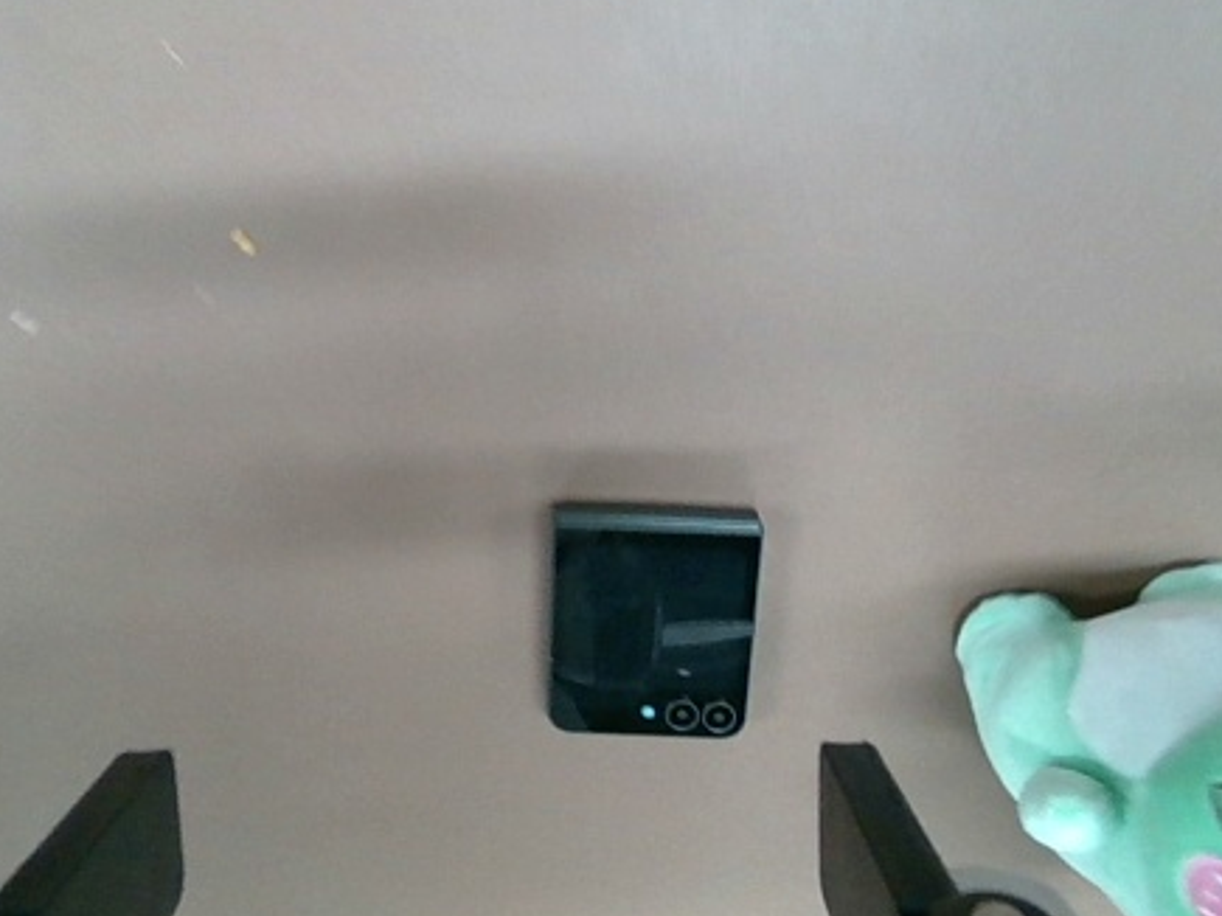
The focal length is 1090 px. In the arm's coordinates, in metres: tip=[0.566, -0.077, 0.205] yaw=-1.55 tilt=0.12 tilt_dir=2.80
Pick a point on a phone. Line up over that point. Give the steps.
Phone: pixel (655, 583)
Where the gripper would land: (557, 413)
Gap right in the picture ≈ 0.032 m
Gap up in the picture ≈ -0.055 m
Picture right, in the arm's axes = (cos(yaw), sin(yaw)) = (cos(-1.55), sin(-1.55)) = (0.021, -1.000)
Picture up, in the arm's axes = (-sin(yaw), cos(yaw)) = (1.000, 0.021)
Move = gap right * picture right + gap up * picture up = 0.032 * (0.021, -1.000) + (-0.055) * (1.000, 0.021) = (-0.054, -0.033) m
Target = tip + move = (0.566, -0.077) + (-0.054, -0.033) = (0.512, -0.110) m
Distance to move = sqrt((-0.054)^2 + (-0.033)^2) = 0.063 m
Lined up already (within 0.02 m)? 0.063 >= 0.02, so no
